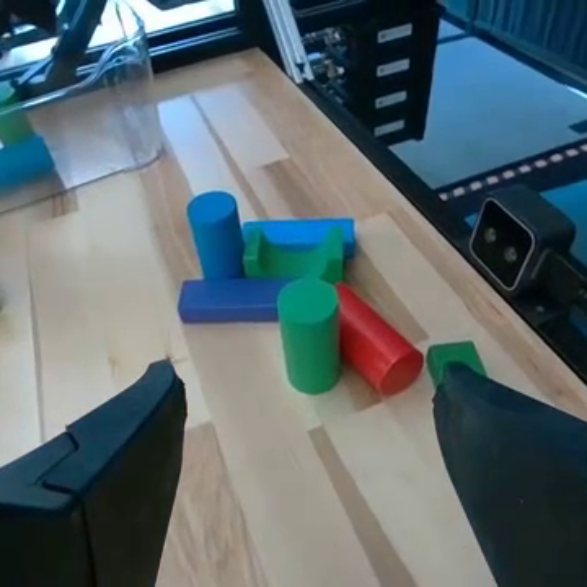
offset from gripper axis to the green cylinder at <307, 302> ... 1.2 centimeters to the right and 3.1 centimeters down
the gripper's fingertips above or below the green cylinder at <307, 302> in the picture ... below
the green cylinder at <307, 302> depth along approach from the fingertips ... 13.6 centimeters
